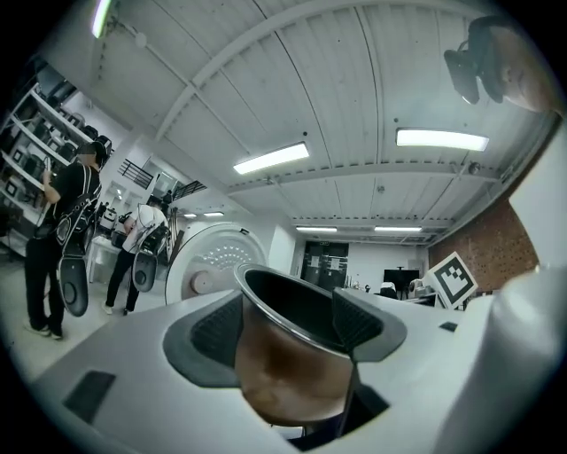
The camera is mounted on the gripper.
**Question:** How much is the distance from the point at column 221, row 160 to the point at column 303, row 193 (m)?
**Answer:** approx 1.84 meters

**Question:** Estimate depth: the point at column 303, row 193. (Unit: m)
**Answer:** About 2.94 meters from the camera.

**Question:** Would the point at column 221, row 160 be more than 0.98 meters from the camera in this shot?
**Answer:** yes

